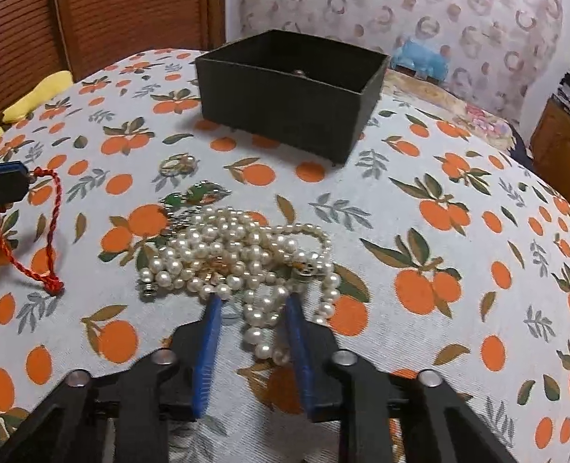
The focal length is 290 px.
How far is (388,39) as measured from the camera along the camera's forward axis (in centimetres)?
156.0

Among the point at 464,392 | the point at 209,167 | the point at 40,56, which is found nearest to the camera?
the point at 464,392

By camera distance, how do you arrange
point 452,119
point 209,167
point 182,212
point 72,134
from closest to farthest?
point 182,212
point 209,167
point 72,134
point 452,119

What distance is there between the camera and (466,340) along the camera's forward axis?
0.124 meters

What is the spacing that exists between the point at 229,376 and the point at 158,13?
1.235 meters

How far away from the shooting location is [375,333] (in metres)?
0.126

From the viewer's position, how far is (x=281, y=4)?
164.2 cm

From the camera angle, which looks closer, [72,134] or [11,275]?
[11,275]

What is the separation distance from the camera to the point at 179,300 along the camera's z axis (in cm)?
12.7

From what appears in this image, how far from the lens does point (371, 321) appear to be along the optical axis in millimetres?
129

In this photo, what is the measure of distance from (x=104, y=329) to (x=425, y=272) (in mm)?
171

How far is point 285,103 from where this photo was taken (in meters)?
0.181

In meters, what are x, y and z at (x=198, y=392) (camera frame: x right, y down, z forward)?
(-0.022, 0.044, 0.067)

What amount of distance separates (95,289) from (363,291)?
138 mm

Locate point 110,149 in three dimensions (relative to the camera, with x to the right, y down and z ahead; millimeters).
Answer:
(-140, -68, 196)

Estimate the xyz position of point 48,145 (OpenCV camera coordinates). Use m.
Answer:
(-0.226, -0.085, 0.201)

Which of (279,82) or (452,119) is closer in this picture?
(279,82)

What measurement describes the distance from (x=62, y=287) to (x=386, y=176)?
0.220 m

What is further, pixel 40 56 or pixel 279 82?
pixel 40 56

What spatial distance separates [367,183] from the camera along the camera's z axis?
190 millimetres

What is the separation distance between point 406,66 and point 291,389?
6.558 ft

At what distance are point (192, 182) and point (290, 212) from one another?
0.066 m

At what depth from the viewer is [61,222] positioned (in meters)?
0.147
